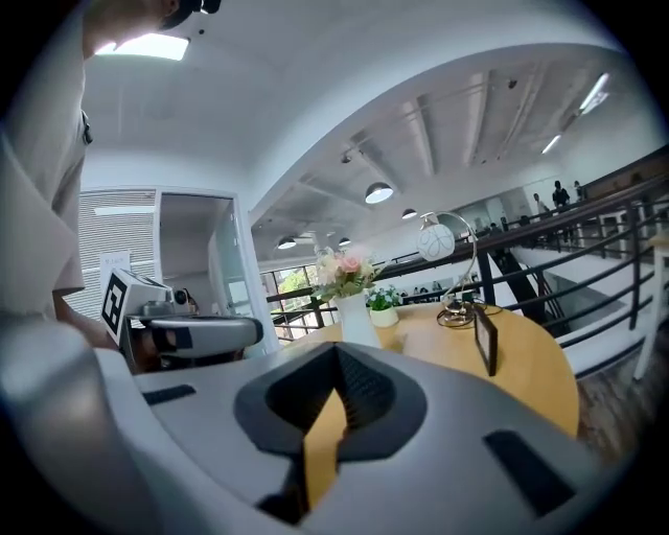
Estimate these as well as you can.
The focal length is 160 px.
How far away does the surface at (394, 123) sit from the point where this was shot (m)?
2.4 meters
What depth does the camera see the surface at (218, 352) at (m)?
0.1 meters
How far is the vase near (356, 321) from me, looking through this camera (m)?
0.3 meters
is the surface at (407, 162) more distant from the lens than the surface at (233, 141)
yes
